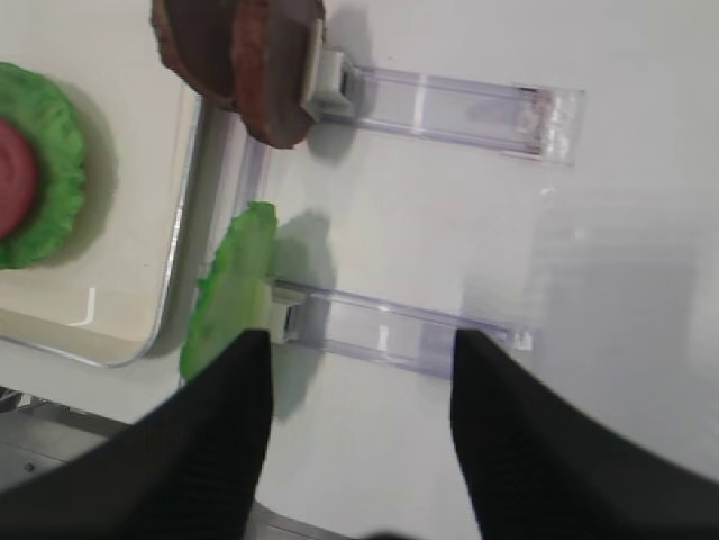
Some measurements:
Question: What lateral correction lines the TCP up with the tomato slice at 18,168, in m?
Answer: Estimate: 0.187 metres left.

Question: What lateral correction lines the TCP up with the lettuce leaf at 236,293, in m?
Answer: Estimate: 0.054 metres left.

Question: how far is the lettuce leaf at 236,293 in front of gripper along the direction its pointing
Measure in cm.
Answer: Roughly 11.0 centimetres ahead of the tips.

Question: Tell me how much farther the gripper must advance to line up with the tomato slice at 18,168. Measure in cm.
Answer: About 19.6 centimetres.

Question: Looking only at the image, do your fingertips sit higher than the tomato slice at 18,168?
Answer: No.

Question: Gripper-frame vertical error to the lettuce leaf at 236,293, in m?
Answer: You'd move 0.036 metres down.

